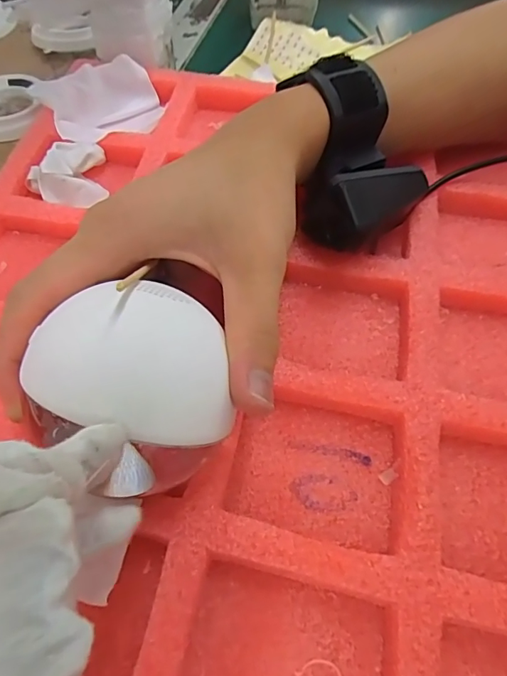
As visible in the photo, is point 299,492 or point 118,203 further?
point 299,492

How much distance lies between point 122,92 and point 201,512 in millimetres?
287

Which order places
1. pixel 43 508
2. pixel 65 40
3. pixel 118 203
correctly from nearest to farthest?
pixel 43 508 → pixel 118 203 → pixel 65 40

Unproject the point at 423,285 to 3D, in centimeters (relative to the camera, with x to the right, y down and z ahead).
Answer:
(8.1, -2.6, 23.5)

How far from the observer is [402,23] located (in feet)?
1.626

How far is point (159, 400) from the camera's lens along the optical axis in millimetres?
143

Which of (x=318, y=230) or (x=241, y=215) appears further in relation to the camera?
(x=318, y=230)

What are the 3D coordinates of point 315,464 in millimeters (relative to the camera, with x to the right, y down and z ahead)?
(25, 53, 200)

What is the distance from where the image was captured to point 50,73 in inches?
14.93

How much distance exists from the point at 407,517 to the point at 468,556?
1.11 inches

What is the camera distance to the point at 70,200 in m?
0.266

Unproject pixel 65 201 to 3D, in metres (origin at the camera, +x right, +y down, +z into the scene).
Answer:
(-0.110, -0.080, 0.265)

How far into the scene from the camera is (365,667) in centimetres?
16.3

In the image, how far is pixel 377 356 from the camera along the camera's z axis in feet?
0.756

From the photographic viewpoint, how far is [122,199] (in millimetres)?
167

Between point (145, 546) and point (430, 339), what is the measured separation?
0.490ft

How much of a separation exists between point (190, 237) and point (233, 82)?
19.9cm

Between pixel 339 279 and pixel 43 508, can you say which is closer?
pixel 43 508

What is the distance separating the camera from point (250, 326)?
162 millimetres

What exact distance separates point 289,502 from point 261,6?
434 millimetres

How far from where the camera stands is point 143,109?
1.046 feet

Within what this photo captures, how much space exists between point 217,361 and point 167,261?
0.145ft

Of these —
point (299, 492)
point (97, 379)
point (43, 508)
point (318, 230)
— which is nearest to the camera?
point (43, 508)
